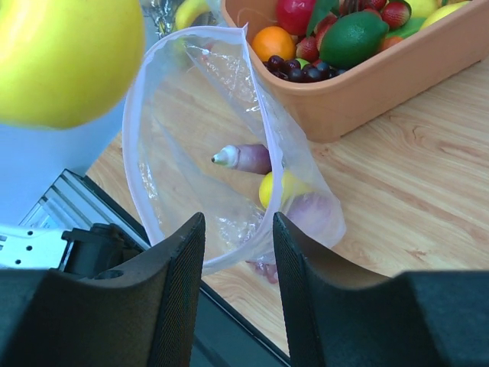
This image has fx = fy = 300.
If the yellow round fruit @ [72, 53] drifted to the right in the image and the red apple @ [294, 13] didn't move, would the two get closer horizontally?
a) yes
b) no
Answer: a
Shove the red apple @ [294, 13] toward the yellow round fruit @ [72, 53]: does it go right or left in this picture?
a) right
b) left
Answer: b
